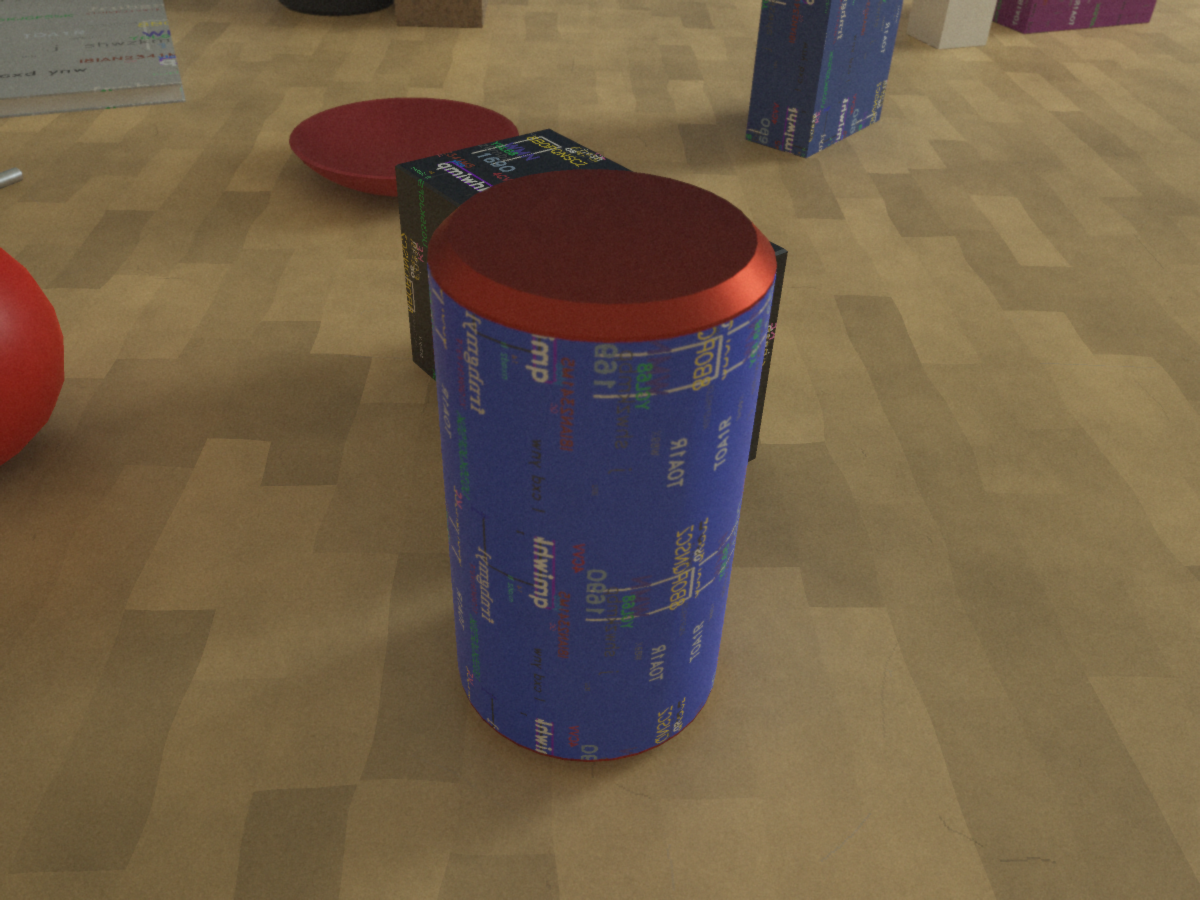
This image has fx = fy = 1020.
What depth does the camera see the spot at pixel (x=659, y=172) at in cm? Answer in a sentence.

It's roughly 53.2 centimeters from the lens.

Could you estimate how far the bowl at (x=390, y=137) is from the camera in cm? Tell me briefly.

Roughly 54.2 centimeters from the viewpoint.

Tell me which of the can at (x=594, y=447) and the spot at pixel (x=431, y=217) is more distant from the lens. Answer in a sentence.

My answer is the spot at pixel (x=431, y=217).

